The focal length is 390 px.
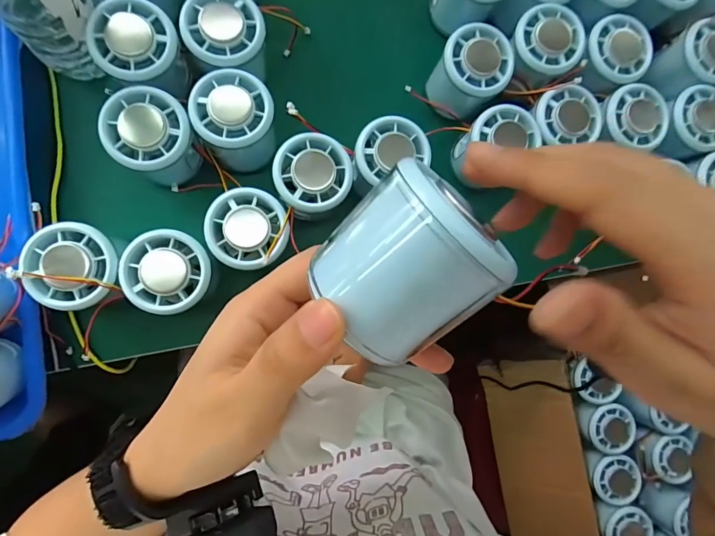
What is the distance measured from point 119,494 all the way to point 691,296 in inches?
8.76

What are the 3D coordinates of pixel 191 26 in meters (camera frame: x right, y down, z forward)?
(-0.116, -0.168, 0.272)

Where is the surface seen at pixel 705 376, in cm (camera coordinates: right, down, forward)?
(10.1, 3.2, 11.3)

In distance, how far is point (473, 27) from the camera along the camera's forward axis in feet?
1.004

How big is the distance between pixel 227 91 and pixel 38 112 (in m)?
0.154

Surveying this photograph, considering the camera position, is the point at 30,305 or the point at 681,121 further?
the point at 681,121

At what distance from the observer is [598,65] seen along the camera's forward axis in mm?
327

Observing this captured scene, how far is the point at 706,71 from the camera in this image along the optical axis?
0.344 m

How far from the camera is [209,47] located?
0.905ft

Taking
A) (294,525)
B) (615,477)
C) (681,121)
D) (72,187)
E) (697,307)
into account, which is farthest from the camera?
(615,477)

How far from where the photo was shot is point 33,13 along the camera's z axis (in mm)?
276

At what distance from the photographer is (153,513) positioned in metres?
0.169

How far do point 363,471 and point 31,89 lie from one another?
0.383 m

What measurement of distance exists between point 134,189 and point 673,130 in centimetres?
45.5

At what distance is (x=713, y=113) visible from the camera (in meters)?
0.339

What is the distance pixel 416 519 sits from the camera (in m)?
0.249

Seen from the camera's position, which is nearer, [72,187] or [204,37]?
[204,37]

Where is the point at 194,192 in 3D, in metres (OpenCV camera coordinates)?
(-0.137, -0.064, 0.327)

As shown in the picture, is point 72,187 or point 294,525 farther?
point 72,187

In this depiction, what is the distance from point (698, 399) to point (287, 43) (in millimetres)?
356

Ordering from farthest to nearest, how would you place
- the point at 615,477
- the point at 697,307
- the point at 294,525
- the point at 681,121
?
the point at 615,477 → the point at 681,121 → the point at 294,525 → the point at 697,307

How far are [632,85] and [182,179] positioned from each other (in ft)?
1.261

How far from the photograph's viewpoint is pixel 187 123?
0.890 feet
